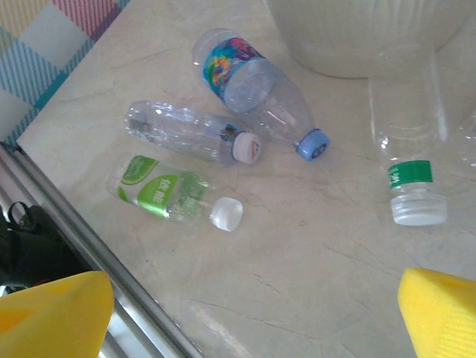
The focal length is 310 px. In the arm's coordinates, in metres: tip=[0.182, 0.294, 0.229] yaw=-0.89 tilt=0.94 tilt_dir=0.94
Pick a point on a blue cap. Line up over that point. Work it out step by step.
Blue cap: at (315, 142)
Spot straight below the gripper: (333, 303)
Error right in the picture ≈ 0.004 m
Error up in the picture ≈ 0.141 m
Picture right, in the arm's axes = (cos(yaw), sin(yaw)) = (cos(-0.89), sin(-0.89)) = (0.629, -0.777)
Picture up, in the arm's axes = (-sin(yaw), cos(yaw)) = (0.777, 0.629)
Move = error right × picture right + error up × picture up = 0.004 × (0.629, -0.777) + 0.141 × (0.777, 0.629) = (0.112, 0.086) m
New position = tip + move = (0.182, 0.294) + (0.112, 0.086) = (0.294, 0.380) m
Distance to move = √(0.112² + 0.086²) = 0.141 m
Lined up already (within 0.02 m)? 0.141 ≥ 0.02, so no
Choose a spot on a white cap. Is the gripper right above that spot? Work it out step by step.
White cap: at (247, 147)
Spot straight below the gripper: (333, 303)
Error right in the picture ≈ -0.065 m
Error up in the picture ≈ 0.150 m
Picture right, in the arm's axes = (cos(yaw), sin(yaw)) = (cos(-0.89), sin(-0.89)) = (0.629, -0.777)
Picture up, in the arm's axes = (-sin(yaw), cos(yaw)) = (0.777, 0.629)
Move = error right × picture right + error up × picture up = -0.065 × (0.629, -0.777) + 0.150 × (0.777, 0.629) = (0.076, 0.145) m
New position = tip + move = (0.182, 0.294) + (0.076, 0.145) = (0.258, 0.439) m
Distance to move = √(0.076² + 0.145²) = 0.164 m
Lined up (within 0.02 m)? 0.164 ≥ 0.02, so no
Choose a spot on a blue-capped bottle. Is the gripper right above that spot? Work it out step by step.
Blue-capped bottle: at (254, 89)
Spot straight below the gripper: (333, 303)
Error right in the picture ≈ -0.048 m
Error up in the picture ≈ 0.203 m
Picture right, in the arm's axes = (cos(yaw), sin(yaw)) = (cos(-0.89), sin(-0.89)) = (0.629, -0.777)
Picture up, in the arm's axes = (-sin(yaw), cos(yaw)) = (0.777, 0.629)
Move = error right × picture right + error up × picture up = -0.048 × (0.629, -0.777) + 0.203 × (0.777, 0.629) = (0.128, 0.165) m
New position = tip + move = (0.182, 0.294) + (0.128, 0.165) = (0.310, 0.459) m
Distance to move = √(0.128² + 0.165²) = 0.209 m
Lined up (within 0.02 m)? 0.209 ≥ 0.02, so no
